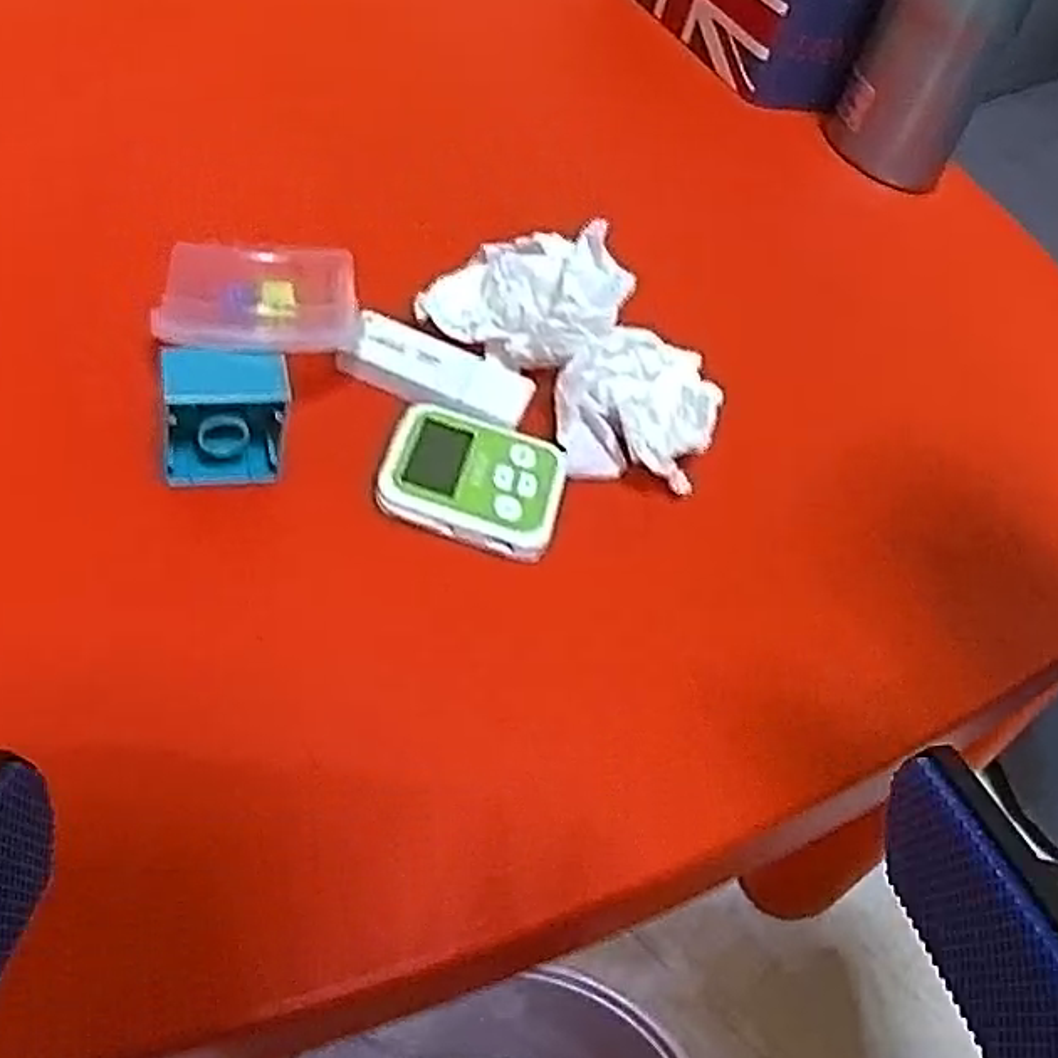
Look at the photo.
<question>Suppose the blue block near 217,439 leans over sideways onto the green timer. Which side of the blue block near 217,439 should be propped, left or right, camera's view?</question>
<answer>right</answer>
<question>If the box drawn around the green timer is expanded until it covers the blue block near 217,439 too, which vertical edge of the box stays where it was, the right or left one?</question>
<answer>right</answer>
